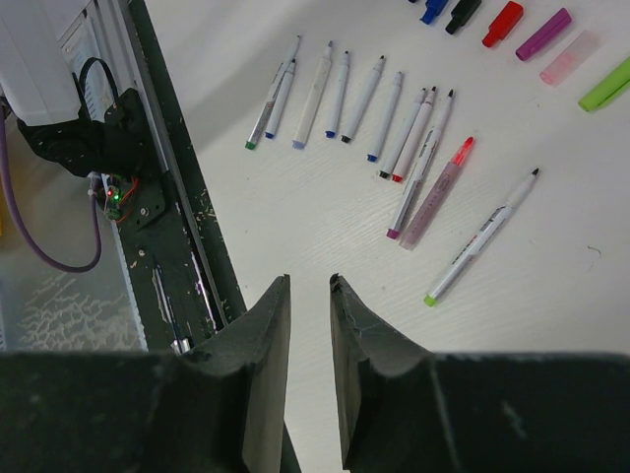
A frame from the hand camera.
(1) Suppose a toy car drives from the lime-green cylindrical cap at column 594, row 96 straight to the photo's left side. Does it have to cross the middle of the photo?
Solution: yes
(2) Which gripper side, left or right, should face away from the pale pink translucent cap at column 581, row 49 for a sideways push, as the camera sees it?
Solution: left
